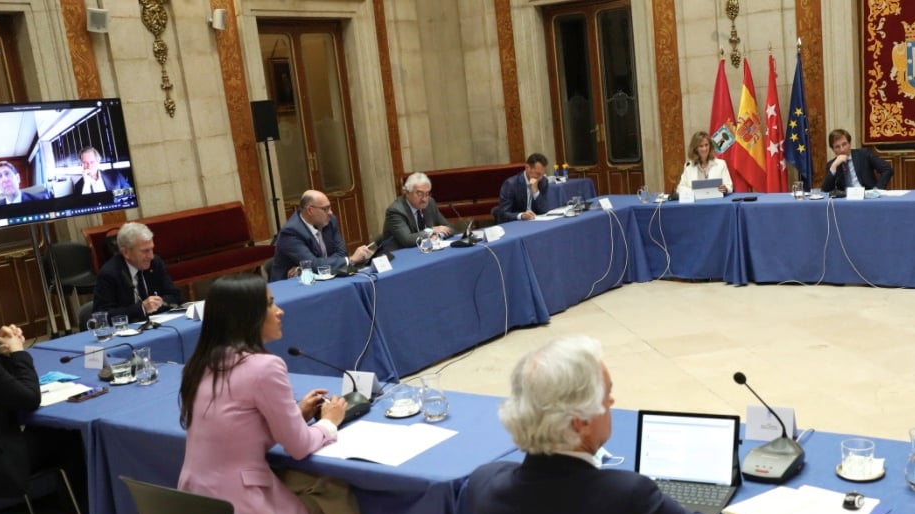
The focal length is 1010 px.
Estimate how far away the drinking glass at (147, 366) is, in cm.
398.2
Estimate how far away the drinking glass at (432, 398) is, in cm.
317.2
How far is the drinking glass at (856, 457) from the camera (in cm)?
250.2
